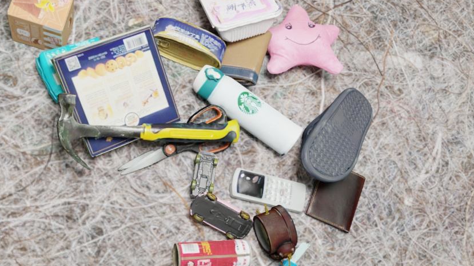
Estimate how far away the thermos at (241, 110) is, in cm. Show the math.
Edge pixels: (197, 74), (294, 144)
True size parallel to the image plane ≈ 22.9 cm
Size in pixels = √((294 − 197)² + (144 − 74)²) = 120 px
Focal length ≈ 520 px
Distance = focal length × true size ÷ size in pixels = 520 × 22.9 ÷ 120 = 99.2 cm
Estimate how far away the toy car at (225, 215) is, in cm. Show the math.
Edge pixels: (192, 200), (249, 231)
True size parallel to the image plane ≈ 11.8 cm
Size in pixels = √((249 − 192)² + (231 − 200)²) = 65 px
Distance = focal length × true size ÷ size in pixels = 520 × 11.8 ÷ 65 = 94.4 cm
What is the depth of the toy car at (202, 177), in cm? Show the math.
Edge pixels: (204, 150), (197, 196)
True size parallel to the image plane ≈ 8.6 cm
Size in pixels = √((204 − 197)² + (196 − 150)²) = 47 px
Distance = focal length × true size ÷ size in pixels = 520 × 8.6 ÷ 47 = 95.1 cm
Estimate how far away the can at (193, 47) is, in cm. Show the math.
Edge pixels: (152, 30), (222, 59)
True size parallel to the image plane ≈ 14.5 cm
Size in pixels = √((222 − 152)² + (59 − 30)²) = 76 px
Distance = focal length × true size ÷ size in pixels = 520 × 14.5 ÷ 76 = 99.2 cm
